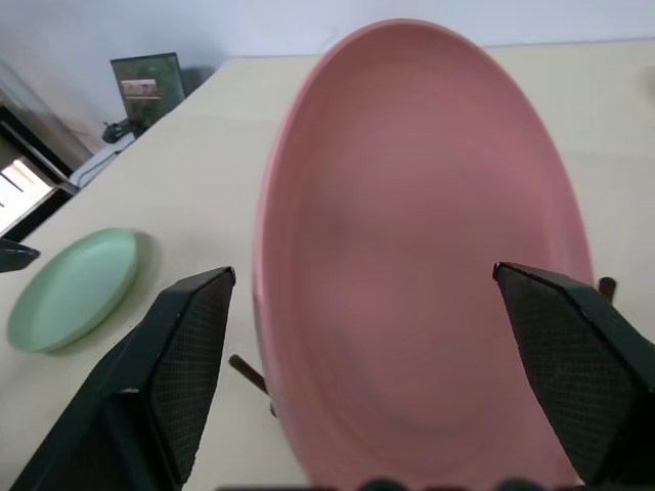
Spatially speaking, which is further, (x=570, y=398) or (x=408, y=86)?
(x=408, y=86)

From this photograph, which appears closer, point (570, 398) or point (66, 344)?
point (570, 398)

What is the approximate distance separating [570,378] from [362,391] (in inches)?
2.31

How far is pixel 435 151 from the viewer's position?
0.16m

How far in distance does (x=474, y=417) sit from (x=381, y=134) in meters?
0.10

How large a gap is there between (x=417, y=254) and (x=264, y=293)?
6.3 cm

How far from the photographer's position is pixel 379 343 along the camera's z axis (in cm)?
12.7

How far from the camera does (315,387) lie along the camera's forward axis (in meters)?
0.10

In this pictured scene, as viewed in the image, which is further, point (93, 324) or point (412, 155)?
point (93, 324)

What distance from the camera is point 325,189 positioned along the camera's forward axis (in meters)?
0.13

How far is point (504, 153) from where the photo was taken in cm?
17.8

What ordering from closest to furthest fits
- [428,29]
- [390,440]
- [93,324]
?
1. [390,440]
2. [428,29]
3. [93,324]

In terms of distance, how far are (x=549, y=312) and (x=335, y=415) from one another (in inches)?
2.31

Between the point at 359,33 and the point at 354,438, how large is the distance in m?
0.13

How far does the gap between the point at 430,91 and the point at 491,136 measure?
0.127 ft

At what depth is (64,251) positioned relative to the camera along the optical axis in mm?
543

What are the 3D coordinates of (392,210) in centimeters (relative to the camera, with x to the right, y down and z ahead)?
(2.4, -1.3, 14.1)

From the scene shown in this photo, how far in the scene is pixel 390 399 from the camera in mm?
123

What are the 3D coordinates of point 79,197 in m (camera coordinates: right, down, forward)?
(-0.417, -0.084, 0.687)

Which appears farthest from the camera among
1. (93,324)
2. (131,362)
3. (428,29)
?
(93,324)

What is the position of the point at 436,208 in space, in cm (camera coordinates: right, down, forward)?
(4.2, -1.4, 15.0)

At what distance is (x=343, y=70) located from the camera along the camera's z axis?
0.13 metres

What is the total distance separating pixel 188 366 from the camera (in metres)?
0.07
